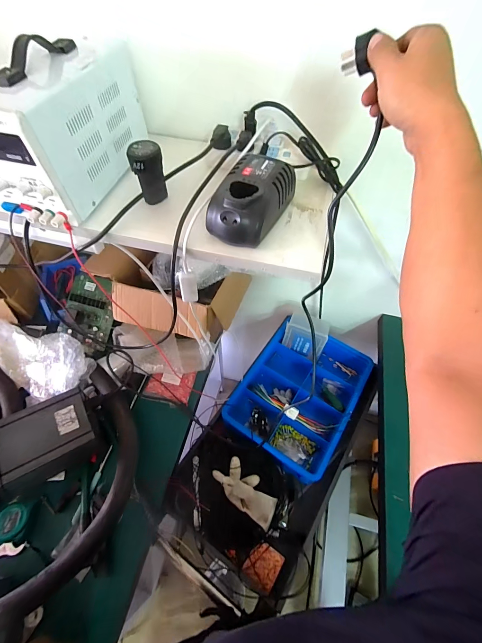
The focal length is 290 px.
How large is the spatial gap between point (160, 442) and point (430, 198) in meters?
0.657

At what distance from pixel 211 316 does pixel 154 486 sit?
1.275 ft

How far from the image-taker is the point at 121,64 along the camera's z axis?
44.0cm

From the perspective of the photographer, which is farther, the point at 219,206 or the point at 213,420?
the point at 213,420

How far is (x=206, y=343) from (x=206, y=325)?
5.1 cm

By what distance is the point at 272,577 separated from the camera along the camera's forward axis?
65.3cm

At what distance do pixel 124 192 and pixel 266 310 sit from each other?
2.058 feet

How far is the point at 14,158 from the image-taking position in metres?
0.349

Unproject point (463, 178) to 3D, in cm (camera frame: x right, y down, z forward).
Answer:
(18.3, -11.8, 23.7)

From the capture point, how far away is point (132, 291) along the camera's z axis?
0.701 meters

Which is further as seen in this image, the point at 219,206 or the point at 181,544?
the point at 181,544

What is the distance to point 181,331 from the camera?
0.723 m

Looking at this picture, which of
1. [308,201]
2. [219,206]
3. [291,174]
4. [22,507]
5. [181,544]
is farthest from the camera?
[181,544]

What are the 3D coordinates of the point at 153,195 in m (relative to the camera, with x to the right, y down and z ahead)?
(-0.139, -0.201, 0.461)

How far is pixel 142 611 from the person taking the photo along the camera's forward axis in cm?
117.6

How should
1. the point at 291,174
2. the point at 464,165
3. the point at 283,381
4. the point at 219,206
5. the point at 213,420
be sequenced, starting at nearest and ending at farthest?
the point at 464,165
the point at 219,206
the point at 291,174
the point at 213,420
the point at 283,381

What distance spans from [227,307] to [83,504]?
0.518 meters

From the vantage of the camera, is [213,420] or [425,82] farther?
[213,420]

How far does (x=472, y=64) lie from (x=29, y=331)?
1728 millimetres

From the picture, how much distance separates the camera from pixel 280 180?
0.407 meters

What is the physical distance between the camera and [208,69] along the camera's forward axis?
56.2cm

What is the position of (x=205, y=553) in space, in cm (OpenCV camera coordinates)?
(-8.2, 53.9, 67.0)

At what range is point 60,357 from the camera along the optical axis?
0.691 meters
